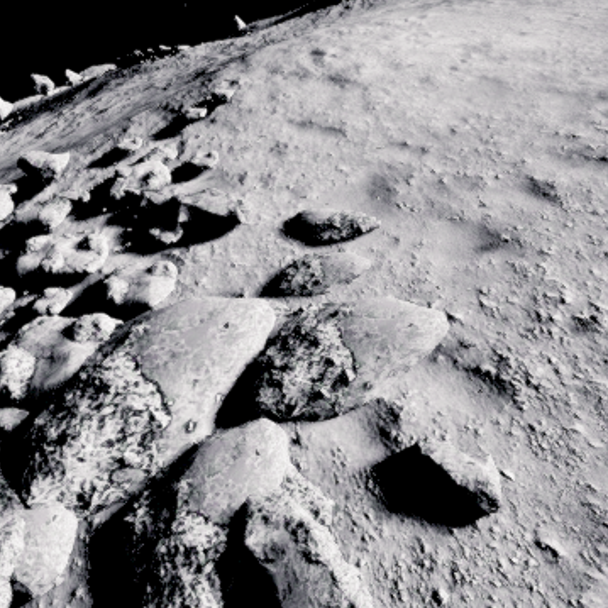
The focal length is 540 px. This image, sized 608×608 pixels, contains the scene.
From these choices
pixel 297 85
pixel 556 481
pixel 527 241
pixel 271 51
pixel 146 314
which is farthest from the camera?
pixel 271 51

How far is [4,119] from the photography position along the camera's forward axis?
57992 millimetres

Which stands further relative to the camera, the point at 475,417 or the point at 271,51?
the point at 271,51

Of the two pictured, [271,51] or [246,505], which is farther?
[271,51]

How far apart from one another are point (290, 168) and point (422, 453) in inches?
222

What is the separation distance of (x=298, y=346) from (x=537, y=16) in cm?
1294

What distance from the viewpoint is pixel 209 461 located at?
449 centimetres

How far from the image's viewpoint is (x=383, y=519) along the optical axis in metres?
4.16

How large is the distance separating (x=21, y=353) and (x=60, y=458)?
1722mm

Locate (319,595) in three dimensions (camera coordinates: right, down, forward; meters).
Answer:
(0.08, 1.90, 3.54)

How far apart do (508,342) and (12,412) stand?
496cm

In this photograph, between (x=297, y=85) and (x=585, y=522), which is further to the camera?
(x=297, y=85)

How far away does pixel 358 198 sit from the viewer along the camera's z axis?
7.72 meters

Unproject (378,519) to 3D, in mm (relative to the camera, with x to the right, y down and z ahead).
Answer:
(545, 1633, 4169)

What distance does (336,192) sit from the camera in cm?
795

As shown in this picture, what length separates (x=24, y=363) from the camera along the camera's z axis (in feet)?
18.2

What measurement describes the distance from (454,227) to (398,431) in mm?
3131

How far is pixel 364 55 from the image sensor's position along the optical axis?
12.8 metres

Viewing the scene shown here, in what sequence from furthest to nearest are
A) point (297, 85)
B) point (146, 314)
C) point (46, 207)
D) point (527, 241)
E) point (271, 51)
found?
point (271, 51) > point (297, 85) > point (46, 207) > point (527, 241) > point (146, 314)

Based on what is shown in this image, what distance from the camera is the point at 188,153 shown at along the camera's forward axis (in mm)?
9925

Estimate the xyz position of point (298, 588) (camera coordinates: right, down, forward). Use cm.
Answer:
(-5, 189, 359)

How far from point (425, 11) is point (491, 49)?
308 inches

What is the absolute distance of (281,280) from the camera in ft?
20.9
